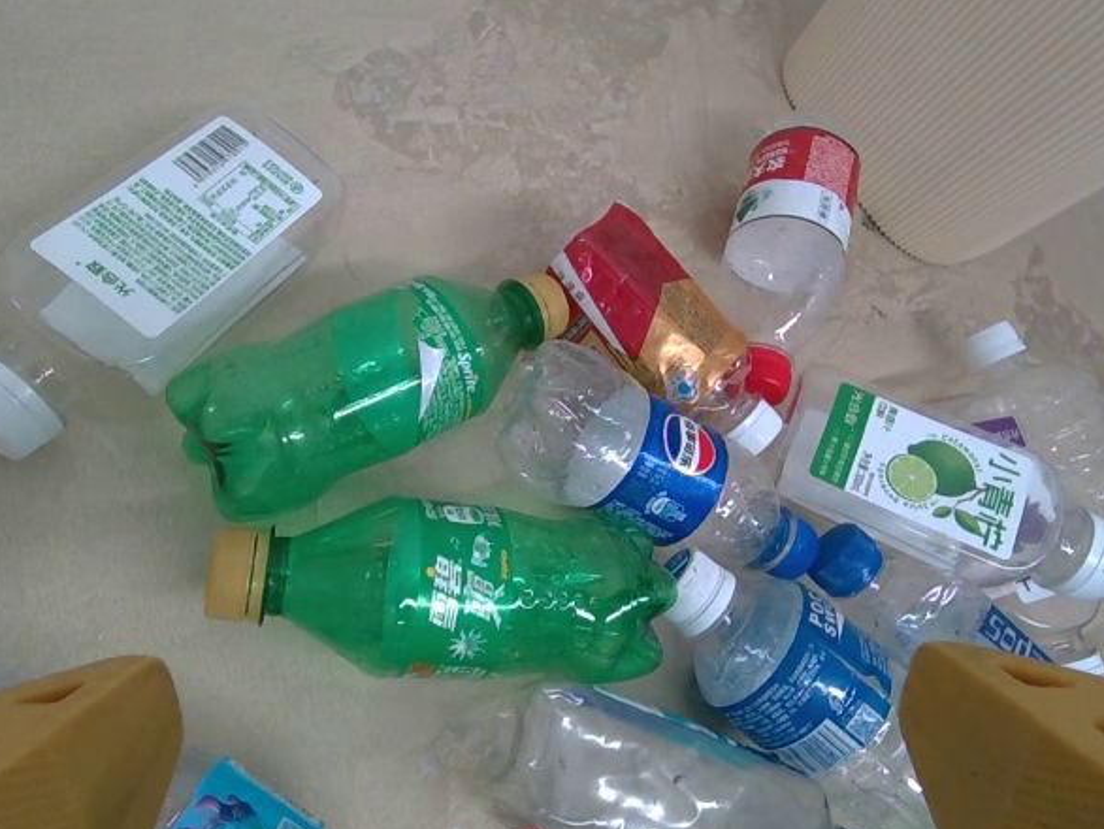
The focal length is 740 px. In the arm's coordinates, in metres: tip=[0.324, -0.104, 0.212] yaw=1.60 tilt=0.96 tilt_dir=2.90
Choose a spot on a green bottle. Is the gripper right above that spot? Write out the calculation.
Green bottle: pixel (413, 586)
Spot straight below the gripper: (329, 735)
Error right in the picture ≈ 0.012 m
Error up in the picture ≈ 0.042 m
Picture right, in the arm's axes = (cos(yaw), sin(yaw)) = (cos(1.60), sin(1.60)) = (-0.029, 1.000)
Picture up, in the arm's axes = (-sin(yaw), cos(yaw)) = (-1.000, -0.029)
Move = error right × picture right + error up × picture up = 0.012 × (-0.029, 1.000) + 0.042 × (-1.000, -0.029) = (-0.042, 0.011) m
New position = tip + move = (0.324, -0.104) + (-0.042, 0.011) = (0.282, -0.093) m
Distance to move = √((-0.042)² + 0.011²) = 0.043 m
Lined up (within 0.02 m)? 0.043 ≥ 0.02, so no
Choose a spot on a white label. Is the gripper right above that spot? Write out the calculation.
White label: pixel (159, 242)
Spot straight below the gripper: (329, 735)
Error right in the picture ≈ -0.086 m
Error up in the picture ≈ 0.160 m
Picture right, in the arm's axes = (cos(yaw), sin(yaw)) = (cos(1.60), sin(1.60)) = (-0.029, 1.000)
Picture up, in the arm's axes = (-sin(yaw), cos(yaw)) = (-1.000, -0.029)
Move = error right × picture right + error up × picture up = -0.086 × (-0.029, 1.000) + 0.160 × (-1.000, -0.029) = (-0.158, -0.091) m
New position = tip + move = (0.324, -0.104) + (-0.158, -0.091) = (0.166, -0.195) m
Distance to move = √((-0.158)² + (-0.091)²) = 0.182 m
Lined up (within 0.02 m)? 0.182 ≥ 0.02, so no
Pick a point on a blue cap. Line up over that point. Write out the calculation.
Blue cap: pixel (848, 566)
Spot straight below the gripper: (329, 735)
Error right in the picture ≈ 0.212 m
Error up in the picture ≈ 0.073 m
Picture right, in the arm's axes = (cos(yaw), sin(yaw)) = (cos(1.60), sin(1.60)) = (-0.029, 1.000)
Picture up, in the arm's axes = (-sin(yaw), cos(yaw)) = (-1.000, -0.029)
Move = error right × picture right + error up × picture up = 0.212 × (-0.029, 1.000) + 0.073 × (-1.000, -0.029) = (-0.079, 0.210) m
New position = tip + move = (0.324, -0.104) + (-0.079, 0.210) = (0.245, 0.106) m
Distance to move = √((-0.079)² + 0.210²) = 0.224 m
Lined up to begin with (within 0.02 m)? 0.224 ≥ 0.02, so no
